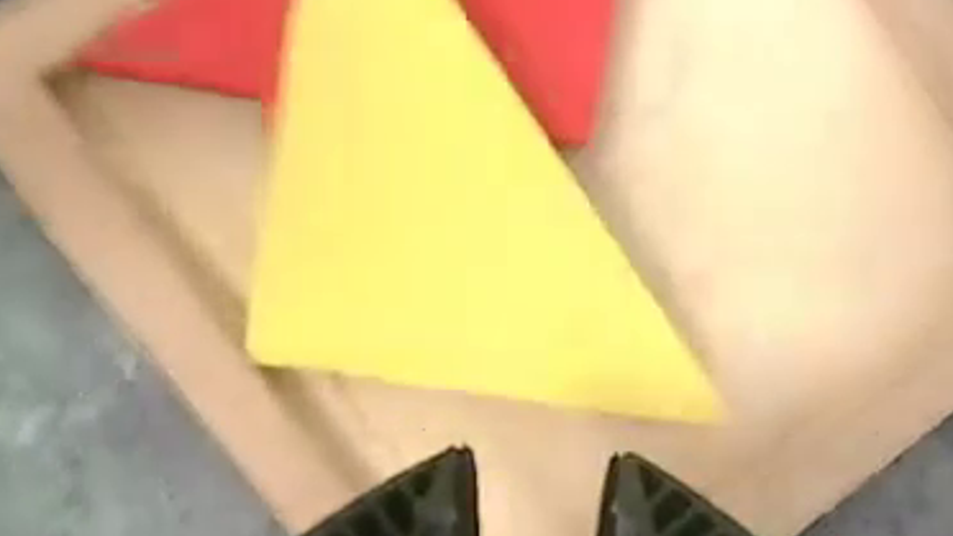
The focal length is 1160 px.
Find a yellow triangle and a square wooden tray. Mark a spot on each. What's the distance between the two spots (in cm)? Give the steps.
Yellow triangle: pixel (436, 255), depth ≈ 16.5 cm
Square wooden tray: pixel (823, 165), depth ≈ 17.8 cm
Difference in the image plane ≈ 6.0 cm
Depth difference = 17.8 - 16.5 = 1.3 cm
Straight-line distance = sqrt(difference in the image plane^2 + depth difference^2) = sqrt(6.0^2 + 1.3^2) = 6.1 cm
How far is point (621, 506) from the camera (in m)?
0.119
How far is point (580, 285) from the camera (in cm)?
16.7
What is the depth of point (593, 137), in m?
0.172
